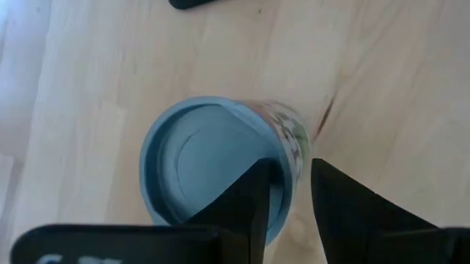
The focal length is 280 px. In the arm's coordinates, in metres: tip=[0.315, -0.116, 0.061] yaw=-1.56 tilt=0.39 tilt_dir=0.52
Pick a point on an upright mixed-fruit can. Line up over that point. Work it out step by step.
Upright mixed-fruit can: pixel (212, 169)
Where the gripper would land: (288, 168)
Offset right in the image ≈ -0.031 m
Offset up in the image ≈ -0.002 m
Image right, in the arm's axes = (cos(yaw), sin(yaw)) = (cos(-1.56), sin(-1.56)) = (0.011, -1.000)
Image up, in the arm's axes = (-sin(yaw), cos(yaw)) = (1.000, 0.011)
Move = offset right × image right + offset up × image up = -0.031 × (0.011, -1.000) + (-0.002) × (1.000, 0.011) = (-0.002, 0.031) m
New position = tip + move = (0.315, -0.116) + (-0.002, 0.031) = (0.313, -0.085) m
Length of the move = √((-0.002)² + 0.031²) = 0.031 m
Lined up to begin with (within 0.02 m)? 0.031 ≥ 0.02, so no
